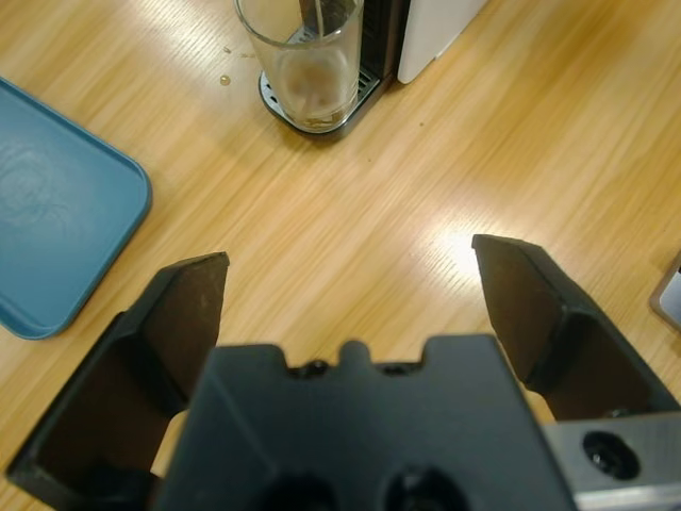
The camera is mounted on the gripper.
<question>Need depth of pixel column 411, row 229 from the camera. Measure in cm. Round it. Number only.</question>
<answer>27</answer>
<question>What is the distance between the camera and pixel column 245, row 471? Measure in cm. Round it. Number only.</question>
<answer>4</answer>
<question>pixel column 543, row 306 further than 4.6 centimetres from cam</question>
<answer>Yes</answer>
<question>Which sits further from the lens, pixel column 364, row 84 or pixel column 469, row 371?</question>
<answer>pixel column 364, row 84</answer>
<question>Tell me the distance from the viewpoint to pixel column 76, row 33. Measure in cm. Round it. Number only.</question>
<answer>29</answer>
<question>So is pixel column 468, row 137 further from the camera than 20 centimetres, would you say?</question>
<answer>Yes</answer>
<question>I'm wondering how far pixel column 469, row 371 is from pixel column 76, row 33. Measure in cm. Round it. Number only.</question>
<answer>44</answer>
